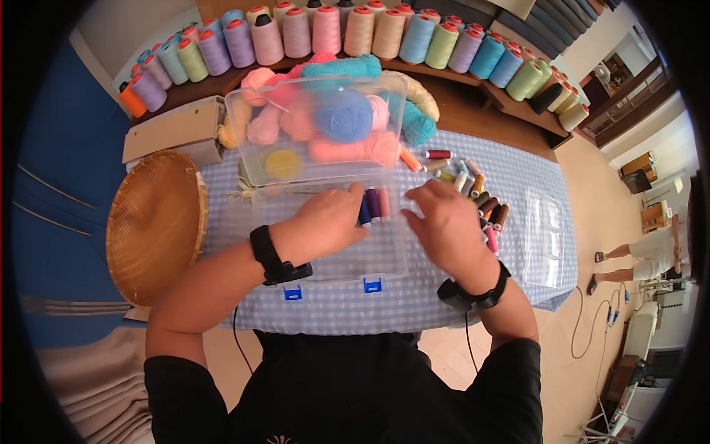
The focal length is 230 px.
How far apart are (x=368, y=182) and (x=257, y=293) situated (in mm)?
267

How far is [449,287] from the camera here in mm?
300

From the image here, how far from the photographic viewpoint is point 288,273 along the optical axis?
0.832 feet

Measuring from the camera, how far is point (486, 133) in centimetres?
45.2

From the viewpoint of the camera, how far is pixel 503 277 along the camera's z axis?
0.844 feet

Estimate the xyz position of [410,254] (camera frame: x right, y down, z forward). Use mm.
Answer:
(87, 46, 379)

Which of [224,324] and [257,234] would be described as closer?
[257,234]

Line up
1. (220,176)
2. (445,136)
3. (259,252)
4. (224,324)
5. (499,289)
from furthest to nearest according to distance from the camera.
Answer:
(445,136)
(220,176)
(224,324)
(499,289)
(259,252)

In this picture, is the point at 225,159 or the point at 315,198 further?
the point at 225,159

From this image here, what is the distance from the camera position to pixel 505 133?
1.490ft

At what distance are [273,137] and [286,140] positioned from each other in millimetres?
33

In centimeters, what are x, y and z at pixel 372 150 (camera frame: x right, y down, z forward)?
(2.3, -12.8, 36.3)

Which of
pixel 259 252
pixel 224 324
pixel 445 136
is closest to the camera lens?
pixel 259 252

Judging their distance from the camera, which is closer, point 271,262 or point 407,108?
point 271,262

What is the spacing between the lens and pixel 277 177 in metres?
0.38

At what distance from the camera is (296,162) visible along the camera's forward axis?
0.39 metres

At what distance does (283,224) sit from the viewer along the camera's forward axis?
24.9cm

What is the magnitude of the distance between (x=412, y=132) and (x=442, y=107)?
16.1 centimetres

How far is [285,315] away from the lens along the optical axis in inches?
13.41

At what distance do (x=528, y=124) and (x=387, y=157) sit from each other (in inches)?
18.76

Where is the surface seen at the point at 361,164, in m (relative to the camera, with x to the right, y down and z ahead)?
(0.004, -0.116, 0.405)

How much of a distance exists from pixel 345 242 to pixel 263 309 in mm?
187

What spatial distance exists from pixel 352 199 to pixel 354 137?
9.4cm
